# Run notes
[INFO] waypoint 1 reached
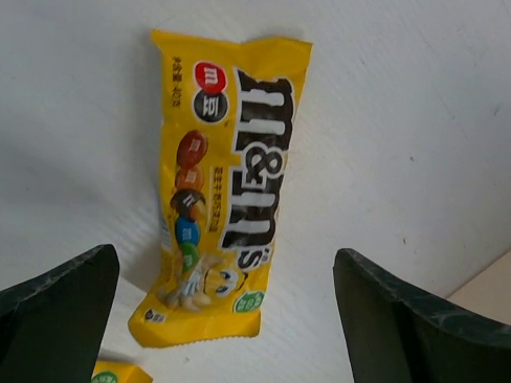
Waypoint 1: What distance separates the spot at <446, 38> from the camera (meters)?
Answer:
Looks like 0.196 m.
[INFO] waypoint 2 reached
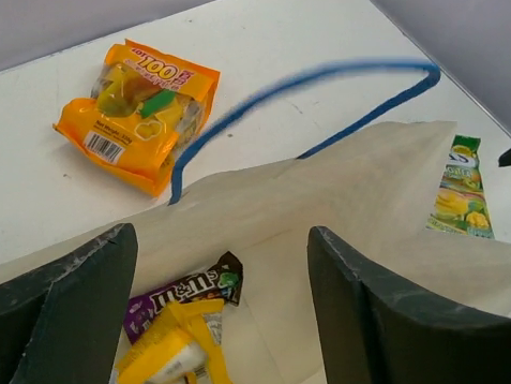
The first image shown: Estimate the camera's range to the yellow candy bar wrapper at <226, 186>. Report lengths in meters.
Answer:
Looks like 0.161 m.
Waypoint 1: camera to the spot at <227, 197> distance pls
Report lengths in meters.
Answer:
I'd estimate 0.162 m.
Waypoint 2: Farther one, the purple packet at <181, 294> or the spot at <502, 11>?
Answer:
The spot at <502, 11> is more distant.
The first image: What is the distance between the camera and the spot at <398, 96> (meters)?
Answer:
The spot at <398, 96> sits about 0.198 m away.
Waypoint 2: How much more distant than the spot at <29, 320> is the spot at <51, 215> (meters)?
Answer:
Approximately 0.377 m.
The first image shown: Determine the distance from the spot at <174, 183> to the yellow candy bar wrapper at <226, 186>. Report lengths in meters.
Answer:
That's roughly 0.020 m.
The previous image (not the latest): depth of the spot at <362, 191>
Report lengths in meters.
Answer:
It's 0.209 m away.
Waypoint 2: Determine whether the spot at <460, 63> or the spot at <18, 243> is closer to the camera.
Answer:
The spot at <18, 243>, I think.
